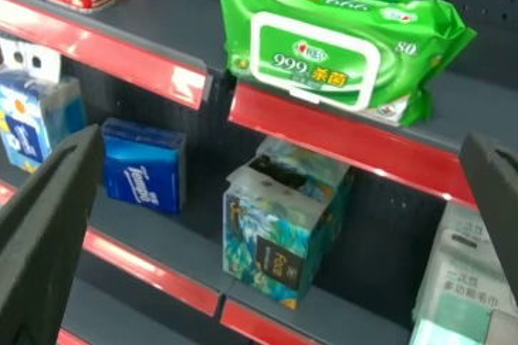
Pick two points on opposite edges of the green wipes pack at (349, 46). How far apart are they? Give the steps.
Actual size ≈ 19.4 cm
Endpoints: (222, 17), (445, 68)
Size in pixels = √((445 - 222)² + (68 - 17)²) = 229 px
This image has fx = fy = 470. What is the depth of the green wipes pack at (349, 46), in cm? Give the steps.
Depth = focal length × actual size / size in pixels = 470 × 19.4 / 229 = 39.8 cm
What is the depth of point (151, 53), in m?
0.494
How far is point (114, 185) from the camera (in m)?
0.867
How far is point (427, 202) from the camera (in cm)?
82.0
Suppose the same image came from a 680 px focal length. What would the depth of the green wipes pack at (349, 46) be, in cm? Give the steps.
Depth = focal length × actual size / size in pixels = 680 × 19.4 / 229 = 57.6 cm
